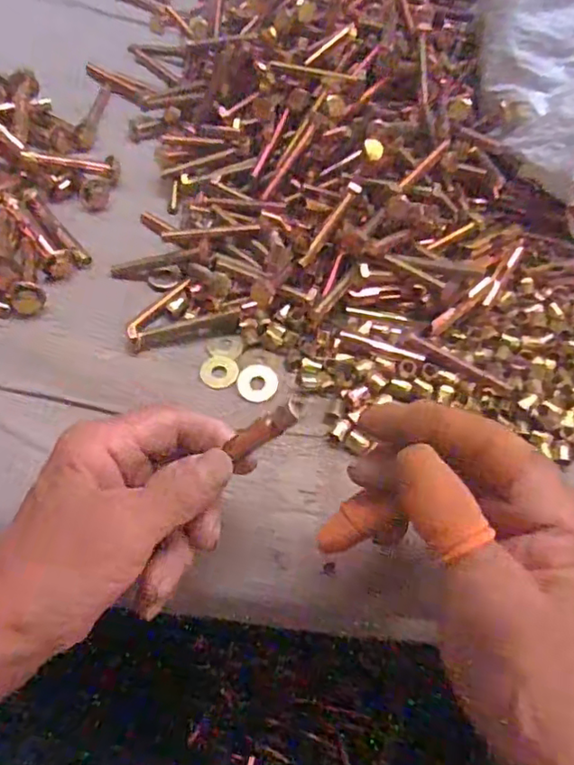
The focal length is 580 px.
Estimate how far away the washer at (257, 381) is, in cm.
31.2
